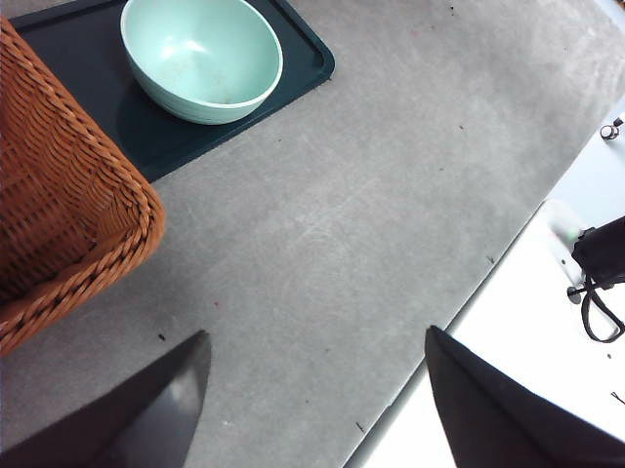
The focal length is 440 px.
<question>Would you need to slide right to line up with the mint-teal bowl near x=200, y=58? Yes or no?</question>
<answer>no</answer>
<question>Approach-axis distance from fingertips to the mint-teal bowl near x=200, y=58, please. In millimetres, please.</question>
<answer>318 millimetres</answer>
